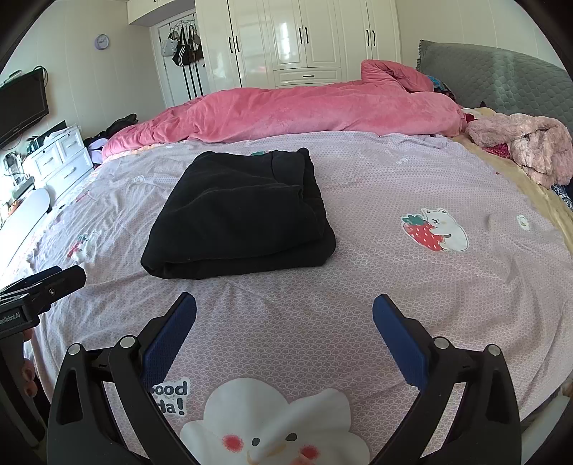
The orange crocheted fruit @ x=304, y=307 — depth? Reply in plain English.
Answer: I can't see the orange crocheted fruit here.
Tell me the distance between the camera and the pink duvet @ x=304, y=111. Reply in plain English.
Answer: I'd say 17 inches.
